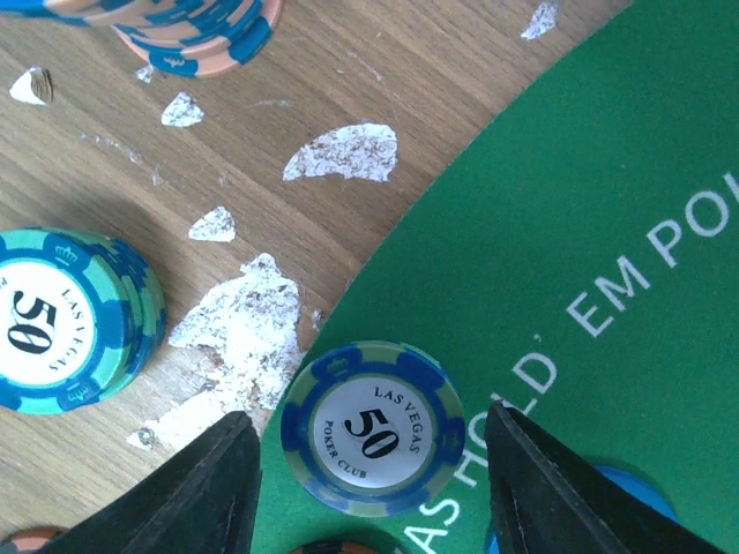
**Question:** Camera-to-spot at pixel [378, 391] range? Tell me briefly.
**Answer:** Its depth is about 0.094 meters.

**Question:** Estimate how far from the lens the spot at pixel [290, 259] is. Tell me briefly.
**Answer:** The spot at pixel [290, 259] sits about 0.108 meters away.

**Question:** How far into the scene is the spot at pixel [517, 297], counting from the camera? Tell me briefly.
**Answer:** 0.106 meters.

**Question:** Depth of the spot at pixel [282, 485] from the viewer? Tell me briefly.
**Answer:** Looks like 0.114 meters.

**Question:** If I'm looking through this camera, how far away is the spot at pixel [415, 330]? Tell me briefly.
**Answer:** About 0.108 meters from the camera.

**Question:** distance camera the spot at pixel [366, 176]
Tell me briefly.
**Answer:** Roughly 0.105 meters.

